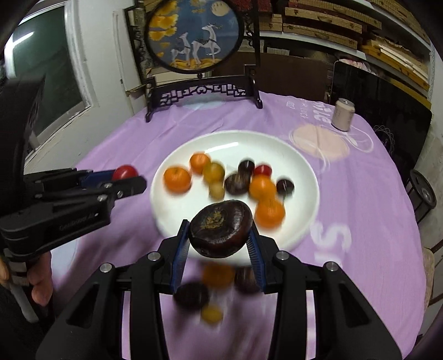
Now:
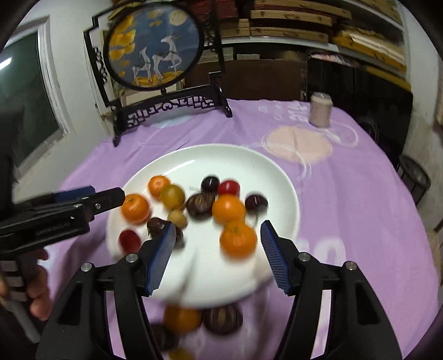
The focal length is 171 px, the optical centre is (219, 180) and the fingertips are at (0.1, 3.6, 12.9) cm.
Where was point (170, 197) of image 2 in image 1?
[213, 172]
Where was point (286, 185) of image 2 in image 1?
[310, 176]
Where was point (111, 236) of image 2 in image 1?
[154, 202]
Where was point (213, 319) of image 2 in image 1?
[244, 278]
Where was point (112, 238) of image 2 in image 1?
[155, 203]
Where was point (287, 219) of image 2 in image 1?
[308, 204]
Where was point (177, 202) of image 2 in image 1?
[218, 176]
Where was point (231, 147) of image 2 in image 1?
[265, 136]
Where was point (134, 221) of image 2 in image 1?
[178, 189]
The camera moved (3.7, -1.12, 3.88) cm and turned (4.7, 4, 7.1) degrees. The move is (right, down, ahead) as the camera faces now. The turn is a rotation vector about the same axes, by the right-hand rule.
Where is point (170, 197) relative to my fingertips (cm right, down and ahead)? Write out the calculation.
Same point in image 1: (213, 172)
Lens distortion: small
Corrected for the turn = (213, 172) rotated by (-4.7, -4, -7.1) degrees = (201, 188)
Disparity in x = 201 - 170 = 31 px
Pixels from centre = 201 - 219 = -18 px
Depth = (focal length * move right - pixels from centre * move ahead) / disparity = (171 * 3.7 - (-18) * 3.88) / 31 = (632.7 - (-69.84)) / 31 = 702.54 / 31 = 22.7 cm
Right of the camera = (x - centre x) * depth / focal length = (170 - 219) * 22.7 / 171 = -6.5 cm
Down from the camera = (y - centre y) * depth / focal length = (197 - 180) * 22.7 / 171 = 2.3 cm
Offset = (right, down, depth) - fingertips = (-6.5, 2.3, 22.7) - (0.1, 3.6, 12.9) = (-6.6, -1.3, 9.8) cm
Between the fingers? no
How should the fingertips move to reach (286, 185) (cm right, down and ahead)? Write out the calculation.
Same point in image 1: (310, 176)
Lens distortion: too large to triangulate
Estimated depth ~ 21.2 cm
Right of the camera ~ 8.9 cm
Down from the camera ~ 0.7 cm
Offset = (right, down, depth) - fingertips = (8.9, 0.7, 21.2) - (0.1, 3.6, 12.9) = (8.8, -2.9, 8.3) cm
Between the fingers? no
